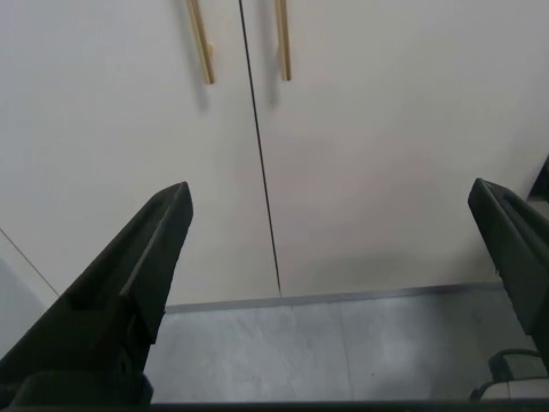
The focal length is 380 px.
Q1. What is the distance between the camera and the point at (278, 350)?
A1. The point at (278, 350) is at a depth of 76.3 centimetres.

Q2. depth of the point at (276, 341)
A2. Seen from the camera, the point at (276, 341) lies at a depth of 77.7 centimetres.

Q3. Please report how much more distance separates the camera from the point at (243, 373) than from the point at (86, 87).
A3. In this image, the point at (243, 373) is behind the point at (86, 87) by roughly 31.8 centimetres.

Q4. Depth to the point at (126, 88), please.
A4. The point at (126, 88) is at a depth of 42.0 centimetres.

Q5. Quick one: depth of the point at (321, 159)?
A5. The distance between the lens and the point at (321, 159) is 49.5 centimetres.

